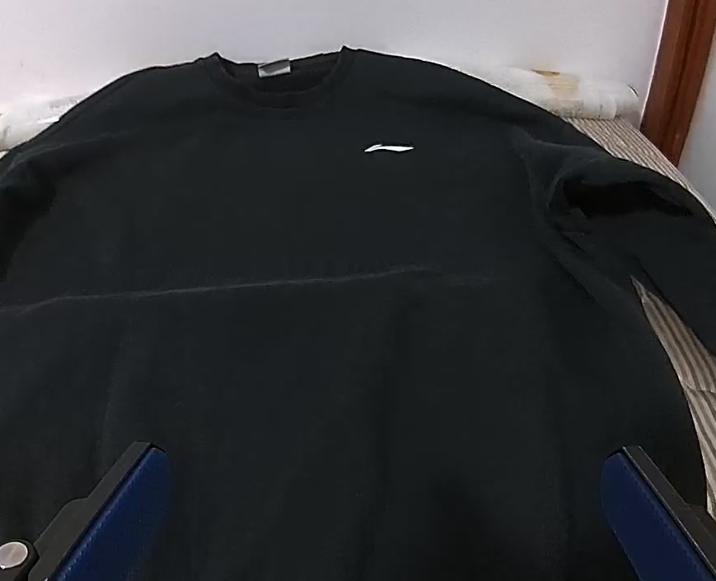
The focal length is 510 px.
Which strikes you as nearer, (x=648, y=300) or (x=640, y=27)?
(x=648, y=300)

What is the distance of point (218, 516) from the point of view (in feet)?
0.71

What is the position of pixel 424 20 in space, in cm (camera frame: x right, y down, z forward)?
(7.9, -33.4, 56.4)

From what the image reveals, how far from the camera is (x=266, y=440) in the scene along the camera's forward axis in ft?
0.80

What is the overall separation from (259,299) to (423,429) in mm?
129

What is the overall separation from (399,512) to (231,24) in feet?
1.85

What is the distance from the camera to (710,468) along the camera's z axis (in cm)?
22.0

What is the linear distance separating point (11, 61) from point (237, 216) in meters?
0.47

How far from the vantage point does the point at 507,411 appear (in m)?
0.25

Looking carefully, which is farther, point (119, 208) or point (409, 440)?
point (119, 208)

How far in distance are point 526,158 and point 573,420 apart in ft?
0.87

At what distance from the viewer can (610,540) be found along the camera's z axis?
0.644ft

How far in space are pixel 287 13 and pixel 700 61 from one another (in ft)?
1.82

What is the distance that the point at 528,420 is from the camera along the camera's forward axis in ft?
0.81

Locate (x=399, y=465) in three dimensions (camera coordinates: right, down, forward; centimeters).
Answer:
(1.9, 8.4, 23.4)

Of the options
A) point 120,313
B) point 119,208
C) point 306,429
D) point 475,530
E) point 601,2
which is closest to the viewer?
point 475,530

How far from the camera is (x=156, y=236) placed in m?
0.38

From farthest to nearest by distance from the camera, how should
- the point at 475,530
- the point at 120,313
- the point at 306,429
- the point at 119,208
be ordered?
the point at 119,208 → the point at 120,313 → the point at 306,429 → the point at 475,530

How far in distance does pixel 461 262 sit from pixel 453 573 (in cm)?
20.8

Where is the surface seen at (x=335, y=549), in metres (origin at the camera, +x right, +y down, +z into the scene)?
(-0.011, 0.113, 0.204)

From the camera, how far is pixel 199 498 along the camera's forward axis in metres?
0.23

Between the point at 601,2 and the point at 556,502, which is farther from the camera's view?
the point at 601,2

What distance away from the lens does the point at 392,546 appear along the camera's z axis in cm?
20.5
